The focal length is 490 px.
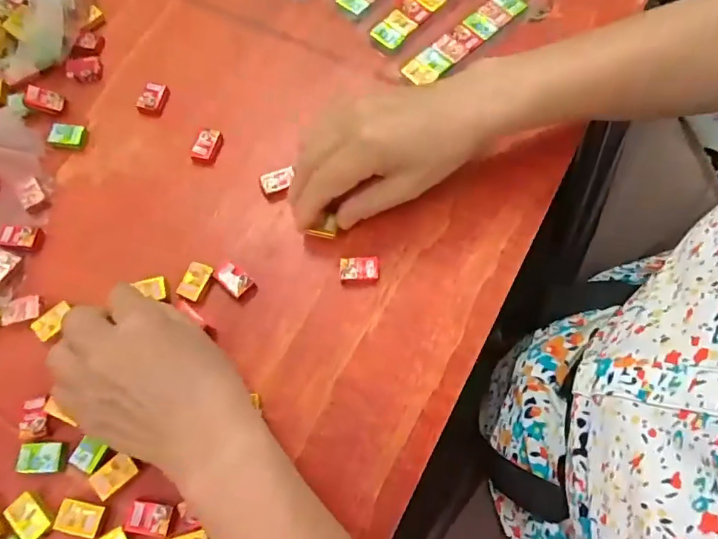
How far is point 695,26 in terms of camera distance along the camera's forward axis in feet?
0.93

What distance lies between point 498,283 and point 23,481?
1.054ft

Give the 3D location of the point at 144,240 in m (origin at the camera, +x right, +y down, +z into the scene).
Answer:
(-0.153, -0.021, 0.353)

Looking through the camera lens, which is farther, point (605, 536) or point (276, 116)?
point (276, 116)

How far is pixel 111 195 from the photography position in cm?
36.5

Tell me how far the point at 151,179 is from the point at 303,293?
149mm

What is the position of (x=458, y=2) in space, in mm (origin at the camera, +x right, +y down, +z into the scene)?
(82, -220, 407)

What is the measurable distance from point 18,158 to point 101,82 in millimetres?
86

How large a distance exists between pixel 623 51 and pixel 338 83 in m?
0.20

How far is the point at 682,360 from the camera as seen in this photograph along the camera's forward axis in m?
0.23

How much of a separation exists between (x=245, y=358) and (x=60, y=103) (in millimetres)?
251

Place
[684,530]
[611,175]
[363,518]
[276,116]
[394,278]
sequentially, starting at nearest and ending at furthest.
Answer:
[684,530] → [363,518] → [394,278] → [276,116] → [611,175]

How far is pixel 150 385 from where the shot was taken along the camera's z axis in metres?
0.24

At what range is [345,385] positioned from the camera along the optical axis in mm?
313

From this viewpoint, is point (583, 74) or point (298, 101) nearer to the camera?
point (583, 74)

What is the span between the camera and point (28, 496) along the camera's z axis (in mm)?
290

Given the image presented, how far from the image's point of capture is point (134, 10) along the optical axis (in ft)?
1.36

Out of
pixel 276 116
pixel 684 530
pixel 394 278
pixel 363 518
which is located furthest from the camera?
pixel 276 116

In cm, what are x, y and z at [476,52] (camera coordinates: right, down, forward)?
(9.3, -17.1, 38.9)

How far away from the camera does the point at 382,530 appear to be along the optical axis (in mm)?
278

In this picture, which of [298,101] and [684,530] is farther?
[298,101]

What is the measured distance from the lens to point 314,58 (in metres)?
0.40

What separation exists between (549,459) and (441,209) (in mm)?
186
